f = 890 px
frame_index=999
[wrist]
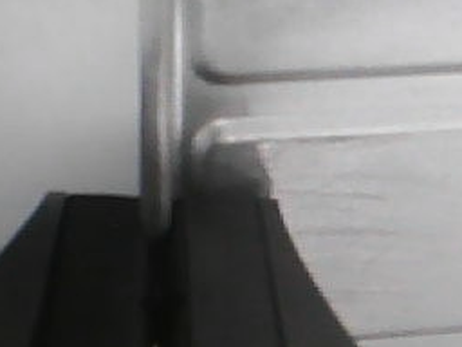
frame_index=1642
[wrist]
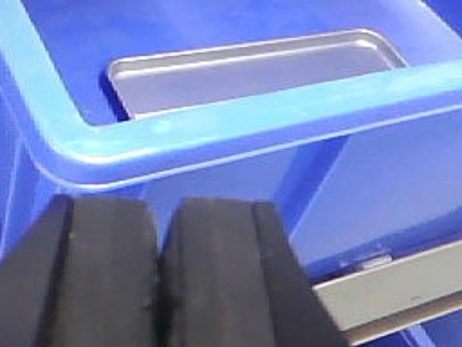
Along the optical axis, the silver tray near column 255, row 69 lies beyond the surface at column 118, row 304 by 51.2 centimeters.
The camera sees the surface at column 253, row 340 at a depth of 9.1 centimeters.
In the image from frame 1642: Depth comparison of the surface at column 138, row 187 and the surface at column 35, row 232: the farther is the surface at column 138, row 187.
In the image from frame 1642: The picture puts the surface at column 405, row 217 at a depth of 51.8 centimeters.
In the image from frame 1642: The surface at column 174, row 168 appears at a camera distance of 32.5 centimeters.
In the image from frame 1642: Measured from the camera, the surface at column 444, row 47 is 70.4 centimeters away.
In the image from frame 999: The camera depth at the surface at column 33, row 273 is 9.4 centimeters.
